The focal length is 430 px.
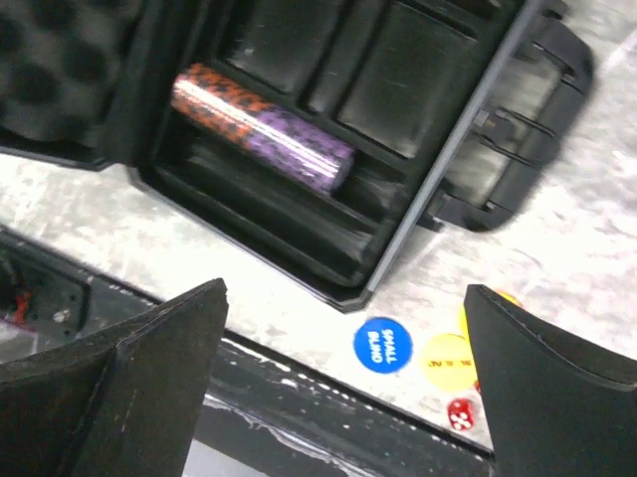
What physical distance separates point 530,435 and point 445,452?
31.1cm

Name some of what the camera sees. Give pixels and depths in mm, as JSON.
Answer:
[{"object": "purple-and-orange chip roll", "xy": [263, 128], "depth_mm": 304}, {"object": "red die", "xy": [460, 413], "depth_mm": 333}]

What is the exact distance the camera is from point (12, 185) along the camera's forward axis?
454 millimetres

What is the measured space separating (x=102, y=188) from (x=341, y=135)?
0.801 feet

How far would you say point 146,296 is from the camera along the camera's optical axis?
429mm

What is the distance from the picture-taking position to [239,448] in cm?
42.2

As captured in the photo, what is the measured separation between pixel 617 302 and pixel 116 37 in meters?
0.401

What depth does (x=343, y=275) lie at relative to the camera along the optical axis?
0.318 m

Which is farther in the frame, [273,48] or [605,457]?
[273,48]

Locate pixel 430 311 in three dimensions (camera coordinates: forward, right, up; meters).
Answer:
(0.338, 0.090, -0.058)

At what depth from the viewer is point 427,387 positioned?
35.2 centimetres

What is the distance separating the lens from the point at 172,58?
1.027 feet

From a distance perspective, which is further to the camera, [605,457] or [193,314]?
[193,314]

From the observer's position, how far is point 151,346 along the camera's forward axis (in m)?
0.102

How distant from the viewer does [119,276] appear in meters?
0.434

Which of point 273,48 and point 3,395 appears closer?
point 3,395

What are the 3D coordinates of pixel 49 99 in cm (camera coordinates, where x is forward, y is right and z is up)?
(30.9, -18.2, 9.4)
